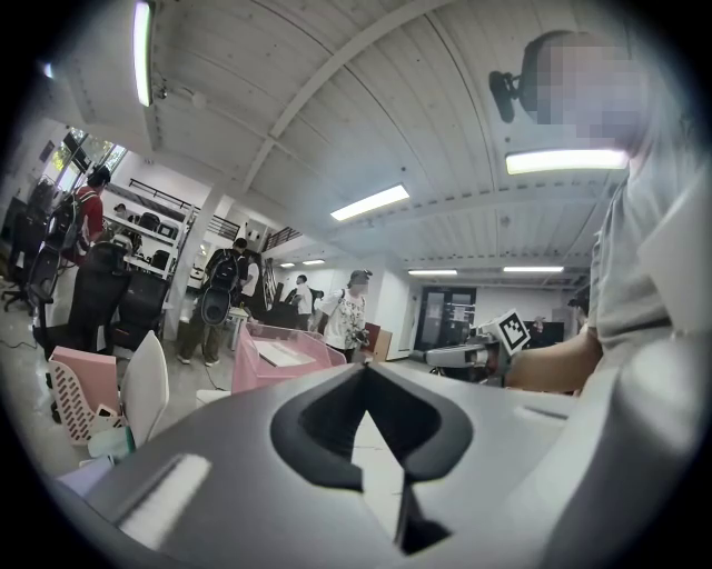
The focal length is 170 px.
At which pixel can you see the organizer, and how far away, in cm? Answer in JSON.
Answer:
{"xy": [278, 361], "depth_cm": 37.8}

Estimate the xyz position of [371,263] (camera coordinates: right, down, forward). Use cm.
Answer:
(30.6, -53.7, 446.0)

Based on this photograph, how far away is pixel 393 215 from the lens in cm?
269.4

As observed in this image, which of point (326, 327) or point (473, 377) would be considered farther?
point (326, 327)

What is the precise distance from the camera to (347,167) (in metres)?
1.93

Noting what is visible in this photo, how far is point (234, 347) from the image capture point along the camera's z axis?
95.75 inches

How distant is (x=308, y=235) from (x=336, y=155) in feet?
7.04

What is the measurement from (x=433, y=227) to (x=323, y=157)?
2.13 meters

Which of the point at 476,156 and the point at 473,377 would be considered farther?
the point at 476,156

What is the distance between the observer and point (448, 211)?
205.6 cm

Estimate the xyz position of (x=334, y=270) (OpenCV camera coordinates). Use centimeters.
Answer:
(-79.8, -41.9, 522.2)

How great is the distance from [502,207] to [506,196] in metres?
0.15

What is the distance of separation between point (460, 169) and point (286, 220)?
3.22 meters

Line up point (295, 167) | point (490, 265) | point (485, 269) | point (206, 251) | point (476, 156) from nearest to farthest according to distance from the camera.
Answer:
point (476, 156)
point (295, 167)
point (490, 265)
point (485, 269)
point (206, 251)

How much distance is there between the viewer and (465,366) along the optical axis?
0.752 ft

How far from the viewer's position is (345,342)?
173.0 centimetres

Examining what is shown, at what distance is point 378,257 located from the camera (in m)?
4.35

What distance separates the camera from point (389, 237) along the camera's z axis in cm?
355.7
